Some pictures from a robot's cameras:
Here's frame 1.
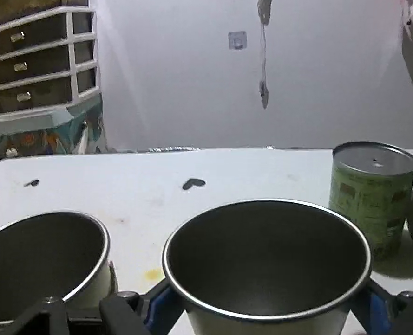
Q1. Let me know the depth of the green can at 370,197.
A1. 237 mm

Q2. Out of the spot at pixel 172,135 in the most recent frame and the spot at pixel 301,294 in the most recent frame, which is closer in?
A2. the spot at pixel 301,294 in the most recent frame

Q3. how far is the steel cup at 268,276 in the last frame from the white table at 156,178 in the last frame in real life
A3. 288 mm

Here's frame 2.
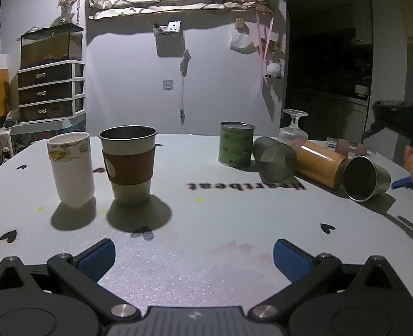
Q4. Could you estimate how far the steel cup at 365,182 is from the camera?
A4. 369 mm

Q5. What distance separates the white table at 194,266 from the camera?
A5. 229 mm

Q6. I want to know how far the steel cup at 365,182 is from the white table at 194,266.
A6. 342 mm

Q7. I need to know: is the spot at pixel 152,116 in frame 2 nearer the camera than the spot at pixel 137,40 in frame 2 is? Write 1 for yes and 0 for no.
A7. 0

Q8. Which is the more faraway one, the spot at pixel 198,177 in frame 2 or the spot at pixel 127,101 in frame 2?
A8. the spot at pixel 127,101 in frame 2

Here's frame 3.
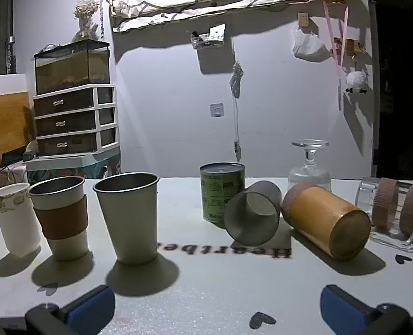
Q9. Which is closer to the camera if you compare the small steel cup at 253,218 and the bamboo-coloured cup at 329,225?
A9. the bamboo-coloured cup

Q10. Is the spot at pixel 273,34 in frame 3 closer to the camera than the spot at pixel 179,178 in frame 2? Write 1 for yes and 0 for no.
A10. 0

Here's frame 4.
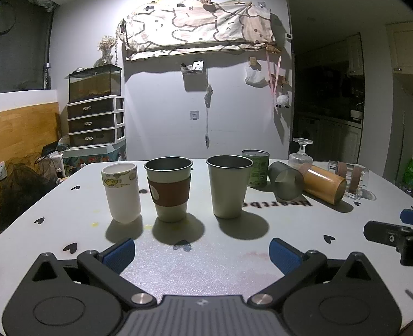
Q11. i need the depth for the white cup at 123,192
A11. 310 mm

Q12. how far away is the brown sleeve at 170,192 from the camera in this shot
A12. 319 mm

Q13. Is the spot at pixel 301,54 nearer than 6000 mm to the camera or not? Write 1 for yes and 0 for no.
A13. 1

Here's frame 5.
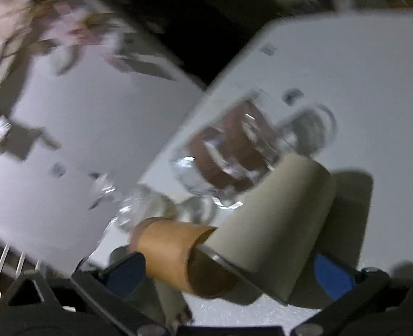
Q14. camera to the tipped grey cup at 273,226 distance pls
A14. 158 mm

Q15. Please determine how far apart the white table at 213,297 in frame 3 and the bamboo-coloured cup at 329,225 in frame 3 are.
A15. 151 mm

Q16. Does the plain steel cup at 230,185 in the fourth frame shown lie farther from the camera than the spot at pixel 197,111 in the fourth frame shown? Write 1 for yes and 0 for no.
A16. 0

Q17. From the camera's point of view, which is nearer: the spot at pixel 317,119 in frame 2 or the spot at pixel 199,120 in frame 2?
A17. the spot at pixel 199,120 in frame 2

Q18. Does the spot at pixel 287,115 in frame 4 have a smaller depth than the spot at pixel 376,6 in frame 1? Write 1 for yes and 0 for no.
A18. 0

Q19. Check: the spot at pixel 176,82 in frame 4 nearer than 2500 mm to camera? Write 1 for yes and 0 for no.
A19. 1

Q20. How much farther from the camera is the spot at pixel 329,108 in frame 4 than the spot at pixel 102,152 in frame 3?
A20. 1043 mm

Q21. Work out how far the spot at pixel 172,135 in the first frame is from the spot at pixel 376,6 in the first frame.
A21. 766 mm

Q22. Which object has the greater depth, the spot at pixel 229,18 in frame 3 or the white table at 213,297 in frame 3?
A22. the spot at pixel 229,18 in frame 3

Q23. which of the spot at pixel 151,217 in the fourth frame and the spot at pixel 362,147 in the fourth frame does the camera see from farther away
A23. the spot at pixel 362,147 in the fourth frame

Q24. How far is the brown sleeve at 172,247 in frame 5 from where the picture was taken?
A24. 215 mm

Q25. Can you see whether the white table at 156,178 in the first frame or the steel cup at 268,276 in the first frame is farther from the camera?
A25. the white table

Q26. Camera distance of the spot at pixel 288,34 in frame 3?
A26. 1148 mm

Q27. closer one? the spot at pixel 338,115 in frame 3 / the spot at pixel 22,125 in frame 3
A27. the spot at pixel 338,115 in frame 3

